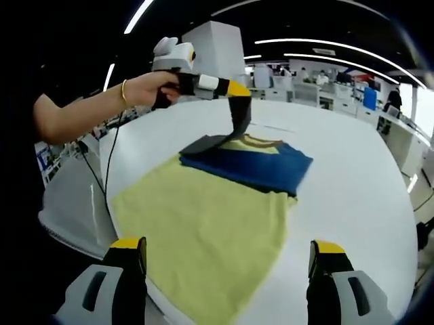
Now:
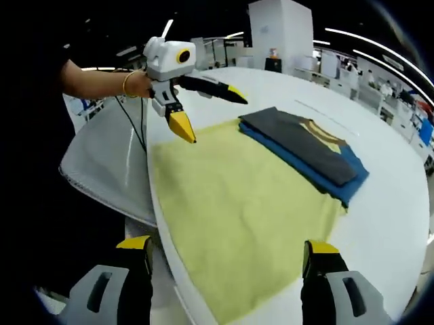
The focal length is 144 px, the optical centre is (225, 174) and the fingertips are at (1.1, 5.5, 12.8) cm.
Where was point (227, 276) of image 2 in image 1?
[201, 289]
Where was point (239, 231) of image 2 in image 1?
[199, 248]
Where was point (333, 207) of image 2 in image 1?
[280, 200]
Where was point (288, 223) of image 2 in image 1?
[240, 228]
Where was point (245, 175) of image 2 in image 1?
[192, 200]
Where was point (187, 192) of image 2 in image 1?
[146, 229]
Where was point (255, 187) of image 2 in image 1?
[204, 208]
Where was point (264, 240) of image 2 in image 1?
[224, 249]
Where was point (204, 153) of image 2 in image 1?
[154, 192]
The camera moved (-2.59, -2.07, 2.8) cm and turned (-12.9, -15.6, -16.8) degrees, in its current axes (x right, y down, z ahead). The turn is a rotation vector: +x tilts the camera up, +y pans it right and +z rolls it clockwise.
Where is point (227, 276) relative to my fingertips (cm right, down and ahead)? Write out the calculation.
In image 1: (201, 289)
Lens distortion: too large to triangulate
Estimated depth ≈ 13.7 cm
Right of the camera ≈ 0.3 cm
Down from the camera ≈ 11.9 cm
Offset = (right, down, depth) - fingertips = (0.3, 11.9, 13.7) - (1.1, 5.5, 12.8) = (-0.8, 6.4, 0.9) cm
Between the fingers? no
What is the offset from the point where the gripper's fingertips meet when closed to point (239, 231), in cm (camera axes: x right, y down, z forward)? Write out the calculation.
In image 1: (199, 248)
Lens distortion: too large to triangulate
Estimated depth ≈ 17.7 cm
Right of the camera ≈ 1.8 cm
Down from the camera ≈ 7.4 cm
Offset = (right, down, depth) - fingertips = (1.8, 7.4, 17.7) - (1.1, 5.5, 12.8) = (0.7, 1.9, 4.9) cm
Between the fingers? no
